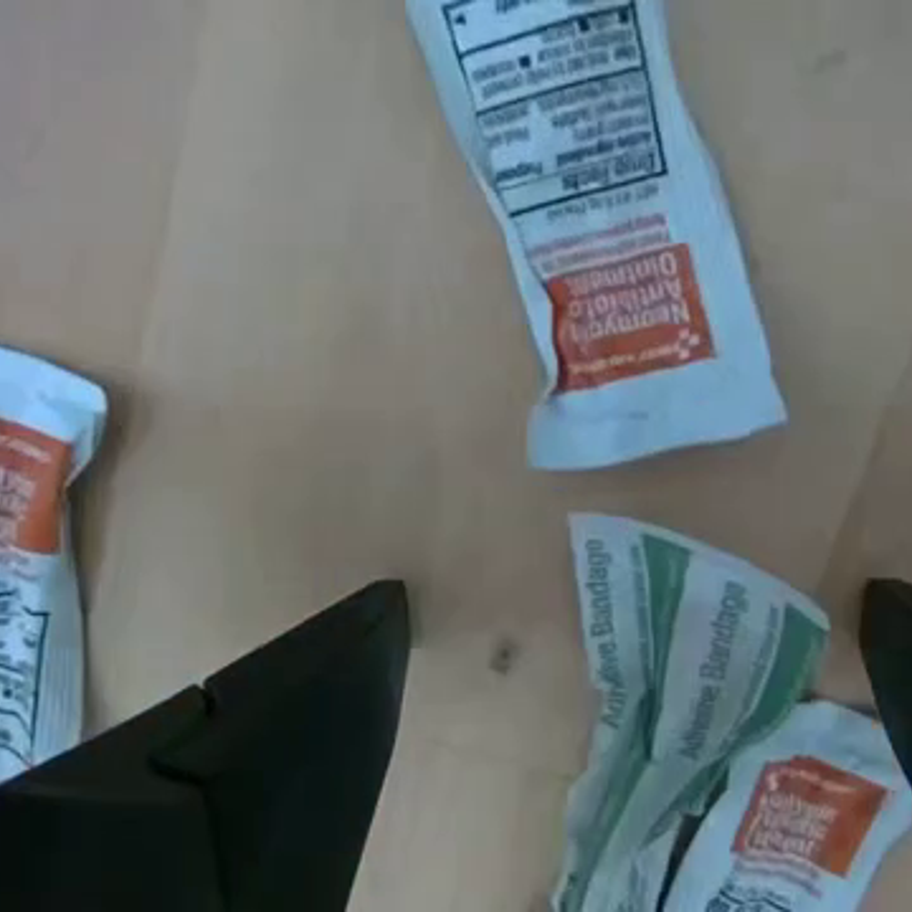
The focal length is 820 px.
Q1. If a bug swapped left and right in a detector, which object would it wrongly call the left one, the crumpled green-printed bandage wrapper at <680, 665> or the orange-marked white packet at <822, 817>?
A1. The orange-marked white packet

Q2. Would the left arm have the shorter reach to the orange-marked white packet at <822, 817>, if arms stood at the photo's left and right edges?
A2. No

